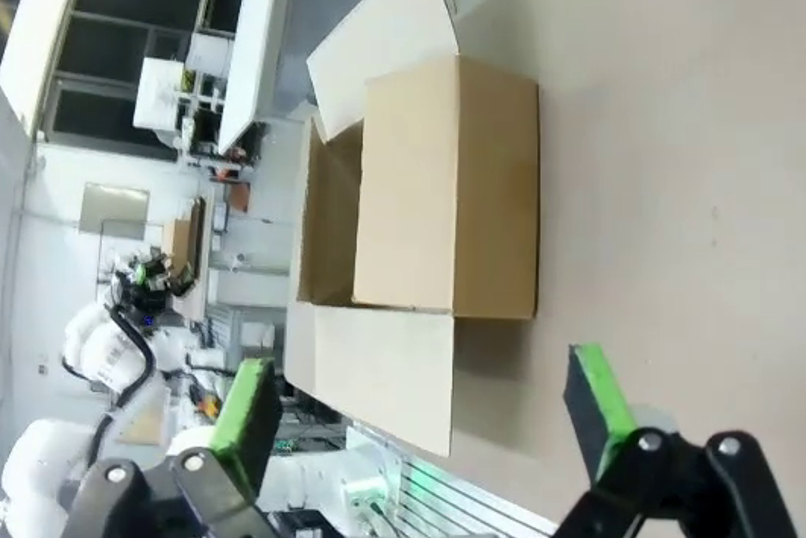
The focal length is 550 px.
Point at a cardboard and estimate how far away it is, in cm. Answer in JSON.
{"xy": [448, 193], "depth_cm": 48.7}
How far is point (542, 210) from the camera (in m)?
0.531
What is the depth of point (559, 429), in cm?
46.6
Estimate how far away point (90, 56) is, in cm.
559.0
